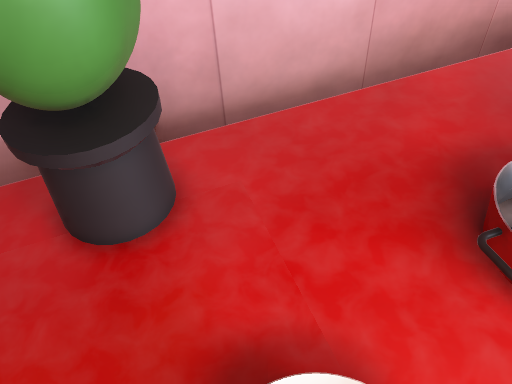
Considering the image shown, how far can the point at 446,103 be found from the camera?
81.1 centimetres

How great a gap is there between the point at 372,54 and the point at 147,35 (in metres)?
0.730

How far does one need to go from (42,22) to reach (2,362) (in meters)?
0.387

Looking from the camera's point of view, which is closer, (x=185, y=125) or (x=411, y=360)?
(x=411, y=360)

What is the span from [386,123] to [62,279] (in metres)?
0.601

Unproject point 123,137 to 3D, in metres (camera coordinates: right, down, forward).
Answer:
(-0.155, -0.064, 0.489)

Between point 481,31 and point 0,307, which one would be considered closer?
point 0,307

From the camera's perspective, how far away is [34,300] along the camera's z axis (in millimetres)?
546

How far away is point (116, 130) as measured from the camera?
49.7 centimetres

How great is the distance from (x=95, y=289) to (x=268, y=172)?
31.9 cm

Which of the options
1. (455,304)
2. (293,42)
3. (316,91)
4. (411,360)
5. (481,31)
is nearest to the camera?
(411,360)

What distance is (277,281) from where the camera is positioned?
55.0cm

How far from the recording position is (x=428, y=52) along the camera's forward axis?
1.456 metres

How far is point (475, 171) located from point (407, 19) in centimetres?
84.1

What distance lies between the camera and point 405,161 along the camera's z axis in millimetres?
701

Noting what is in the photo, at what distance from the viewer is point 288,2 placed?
44.92 inches

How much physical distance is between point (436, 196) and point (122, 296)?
481 millimetres

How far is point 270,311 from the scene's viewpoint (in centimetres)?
52.0

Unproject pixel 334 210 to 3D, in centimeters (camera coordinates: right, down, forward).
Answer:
(11.9, 2.8, 63.2)

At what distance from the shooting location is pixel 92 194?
0.540 m

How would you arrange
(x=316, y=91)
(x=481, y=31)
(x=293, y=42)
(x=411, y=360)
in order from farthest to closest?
(x=481, y=31)
(x=316, y=91)
(x=293, y=42)
(x=411, y=360)

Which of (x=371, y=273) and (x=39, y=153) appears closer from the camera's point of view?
(x=39, y=153)

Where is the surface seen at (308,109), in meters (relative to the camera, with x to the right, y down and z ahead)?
(0.103, -0.162, 0.818)
